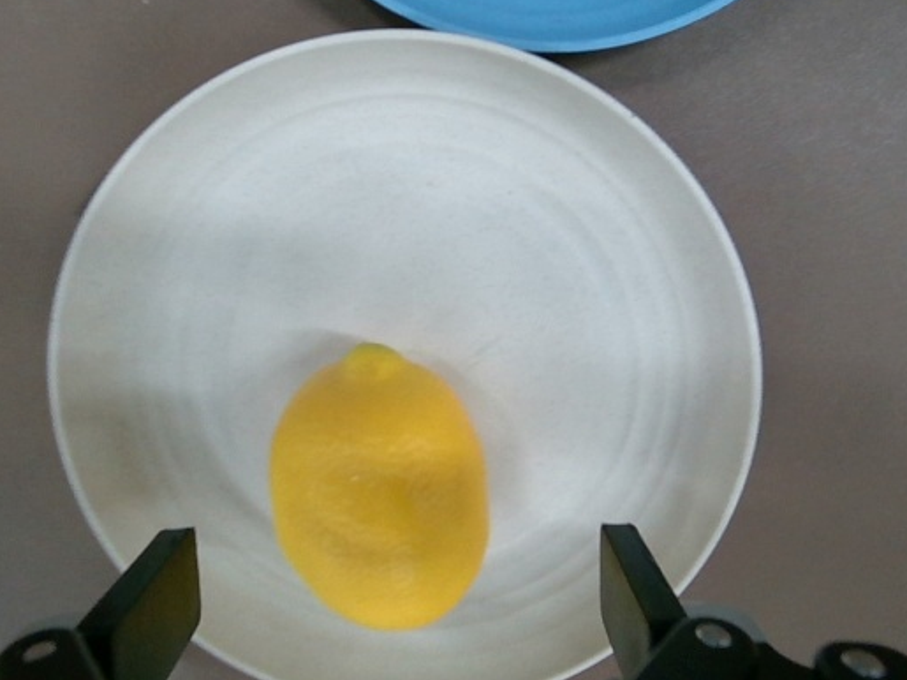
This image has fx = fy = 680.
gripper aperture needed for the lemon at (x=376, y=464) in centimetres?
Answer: 6.4 cm.
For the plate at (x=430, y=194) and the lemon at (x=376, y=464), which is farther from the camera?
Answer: The plate.
